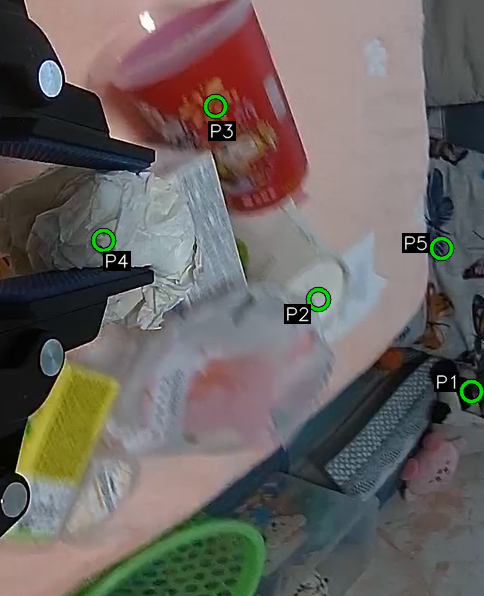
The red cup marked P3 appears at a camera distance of twenty centimetres.
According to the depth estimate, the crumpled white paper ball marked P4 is eleven centimetres from the camera.
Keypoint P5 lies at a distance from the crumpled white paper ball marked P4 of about one hundred eighteen centimetres.
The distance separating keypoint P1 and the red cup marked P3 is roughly one hundred thirty-seven centimetres.
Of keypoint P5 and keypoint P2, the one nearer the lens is keypoint P2.
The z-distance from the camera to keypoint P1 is one hundred thirty-two centimetres.
